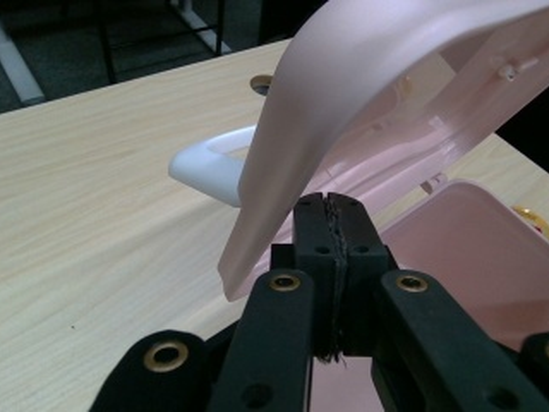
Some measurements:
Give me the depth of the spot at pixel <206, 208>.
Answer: The depth is 15.0in.
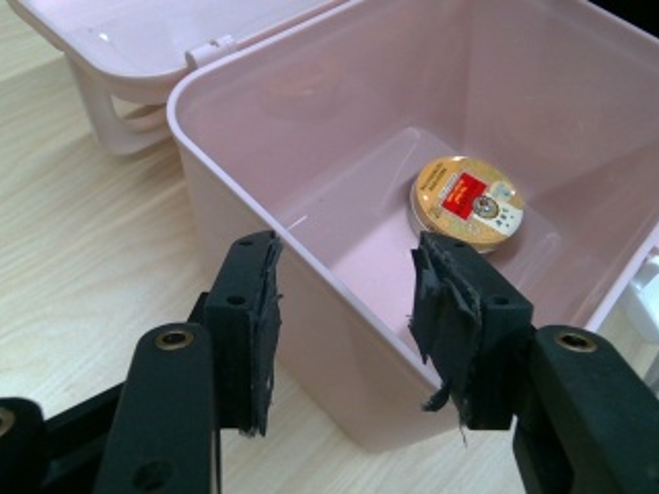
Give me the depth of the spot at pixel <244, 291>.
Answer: The depth is 3.1in.
